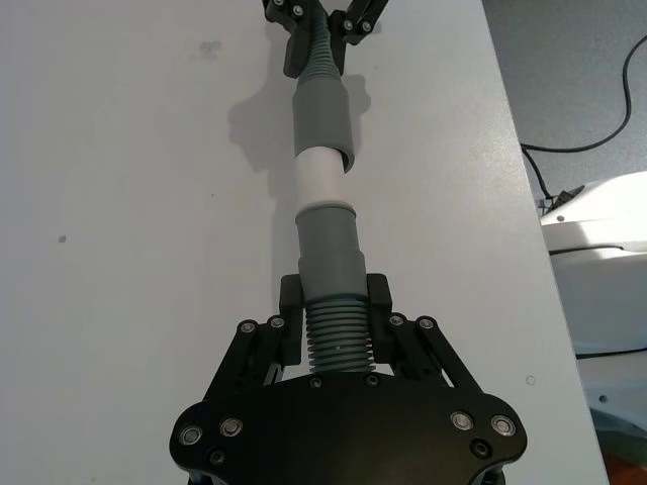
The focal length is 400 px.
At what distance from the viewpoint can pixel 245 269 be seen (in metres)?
0.256

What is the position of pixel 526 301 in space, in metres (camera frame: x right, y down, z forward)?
(0.115, 0.033, 0.224)

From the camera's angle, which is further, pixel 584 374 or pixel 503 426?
pixel 584 374

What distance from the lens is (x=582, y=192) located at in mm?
739

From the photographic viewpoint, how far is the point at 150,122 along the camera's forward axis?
292mm

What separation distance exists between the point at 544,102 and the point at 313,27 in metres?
1.113

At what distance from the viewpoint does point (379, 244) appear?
0.792 ft

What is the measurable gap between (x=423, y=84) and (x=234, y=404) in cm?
22.5

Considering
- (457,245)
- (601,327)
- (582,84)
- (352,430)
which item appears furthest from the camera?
(582,84)

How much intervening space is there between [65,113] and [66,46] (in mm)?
61

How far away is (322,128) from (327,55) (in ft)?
0.131

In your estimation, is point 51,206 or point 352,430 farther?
point 51,206

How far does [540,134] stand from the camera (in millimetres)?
1063

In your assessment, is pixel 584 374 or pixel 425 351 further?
pixel 584 374

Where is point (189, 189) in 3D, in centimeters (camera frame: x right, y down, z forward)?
(-9.3, -3.8, 27.7)

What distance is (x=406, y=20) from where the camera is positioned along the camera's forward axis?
26.3cm

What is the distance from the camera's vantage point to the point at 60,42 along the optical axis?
1.059 feet

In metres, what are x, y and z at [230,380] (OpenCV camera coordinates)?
(-0.029, 0.044, 0.126)

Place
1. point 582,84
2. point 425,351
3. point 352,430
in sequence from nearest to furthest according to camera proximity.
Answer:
point 352,430 → point 425,351 → point 582,84

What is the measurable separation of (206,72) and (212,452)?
0.892 feet

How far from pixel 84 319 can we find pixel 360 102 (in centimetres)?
23.3

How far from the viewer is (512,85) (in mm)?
1097

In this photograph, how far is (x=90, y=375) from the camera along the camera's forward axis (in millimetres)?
252
